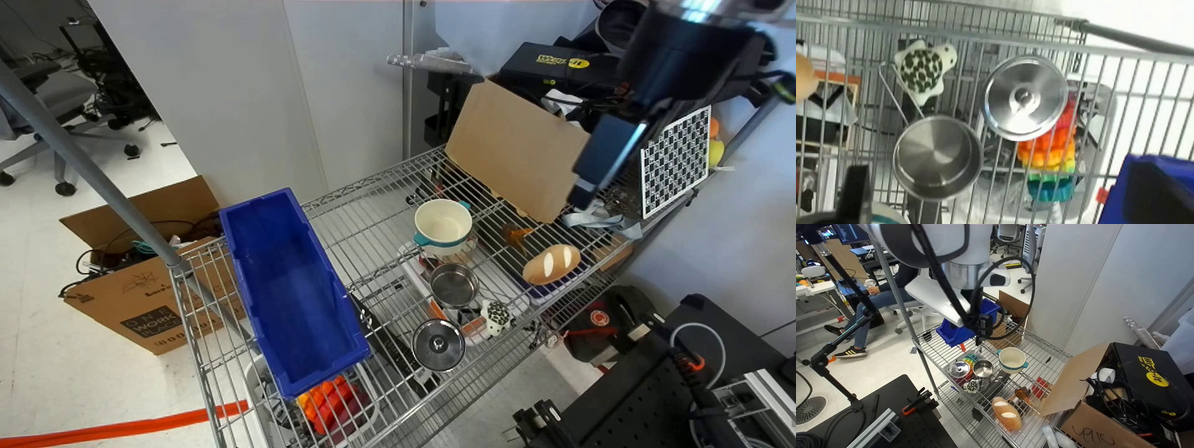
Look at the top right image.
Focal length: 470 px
How far into the scene is the spotted turtle toy seen at [924, 70], counting from the camera? Round it.
Close to 48 cm.
Would you say the spot at [838, 14] lies more than 50 cm from where the camera is?
Yep
please estimate depth for the spot at [904, 136]
Round it.
Maybe 51 cm.
Please determine how far apart the spot at [904, 136] and the spotted turtle toy seen at [924, 70] are. Round it.
It comes to 8 cm.
Work out how far the spot at [838, 14] is from the spot at [836, 139]. Round it.
Around 38 cm, point to point.
